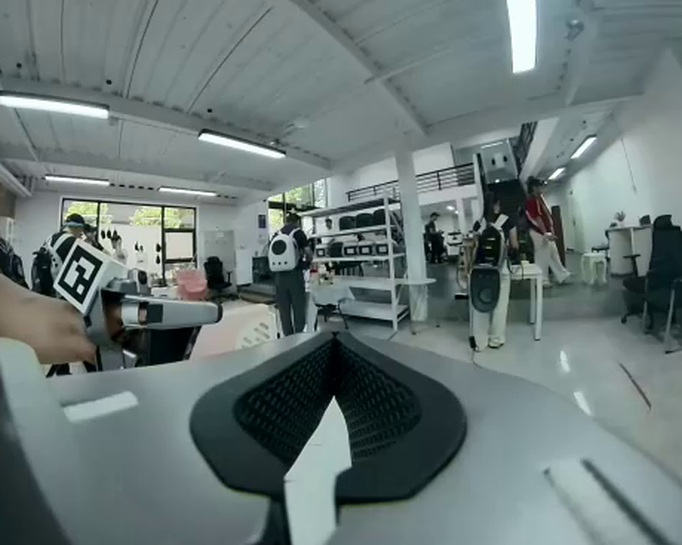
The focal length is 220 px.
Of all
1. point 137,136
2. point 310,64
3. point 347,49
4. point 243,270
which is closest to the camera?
point 347,49

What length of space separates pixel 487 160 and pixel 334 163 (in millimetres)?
7420

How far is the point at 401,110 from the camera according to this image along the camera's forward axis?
206.7 cm

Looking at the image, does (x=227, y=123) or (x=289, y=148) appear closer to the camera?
(x=227, y=123)

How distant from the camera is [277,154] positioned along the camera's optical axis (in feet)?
8.752

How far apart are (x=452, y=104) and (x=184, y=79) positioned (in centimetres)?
310.4

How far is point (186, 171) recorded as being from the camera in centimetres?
351.3

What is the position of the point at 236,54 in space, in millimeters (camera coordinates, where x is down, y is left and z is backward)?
(-1777, 897, -1207)

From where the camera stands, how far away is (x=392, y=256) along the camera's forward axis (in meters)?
2.885

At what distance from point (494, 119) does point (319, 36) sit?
2.547 meters

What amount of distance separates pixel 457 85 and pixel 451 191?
6.591m

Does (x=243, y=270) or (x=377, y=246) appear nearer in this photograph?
(x=377, y=246)

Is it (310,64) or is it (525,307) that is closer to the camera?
(310,64)

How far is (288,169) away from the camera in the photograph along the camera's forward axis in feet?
13.508

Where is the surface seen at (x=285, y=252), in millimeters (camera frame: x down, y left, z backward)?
(-207, 604, -2394)

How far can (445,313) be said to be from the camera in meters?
3.213

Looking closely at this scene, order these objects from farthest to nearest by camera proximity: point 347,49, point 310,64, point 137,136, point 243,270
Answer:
point 243,270 → point 137,136 → point 310,64 → point 347,49

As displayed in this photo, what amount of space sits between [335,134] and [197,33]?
2250mm

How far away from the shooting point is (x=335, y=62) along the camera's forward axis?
4.821 feet

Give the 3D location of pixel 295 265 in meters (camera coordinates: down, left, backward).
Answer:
(-0.066, 0.500, -2.468)

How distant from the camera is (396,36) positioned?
116.0cm

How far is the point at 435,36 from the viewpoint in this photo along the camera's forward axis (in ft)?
3.704

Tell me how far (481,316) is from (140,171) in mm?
5471
